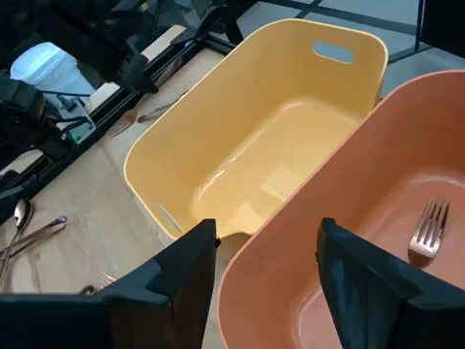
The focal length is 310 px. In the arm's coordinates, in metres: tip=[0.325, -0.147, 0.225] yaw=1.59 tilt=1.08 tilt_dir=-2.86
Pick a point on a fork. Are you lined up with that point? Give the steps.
Fork: at (425, 229)
Spot straight below the gripper: (362, 340)
Gap right in the image ~ 0.080 m
Gap up in the image ~ 0.089 m
Image right, in the arm's axes = (cos(yaw), sin(yaw)) = (cos(1.59), sin(1.59)) = (-0.019, 1.000)
Image up, in the arm's axes = (-sin(yaw), cos(yaw)) = (-1.000, -0.019)
Move = gap right * image right + gap up * image up = 0.080 * (-0.019, 1.000) + 0.089 * (-1.000, -0.019) = (-0.091, 0.078) m
Goal = tip + move = (0.325, -0.147) + (-0.091, 0.078) = (0.234, -0.069) m
Distance to move = sqrt((-0.091)**2 + 0.078**2) = 0.120 m
Lined up (within 0.02 m)? 0.120 >= 0.02, so no
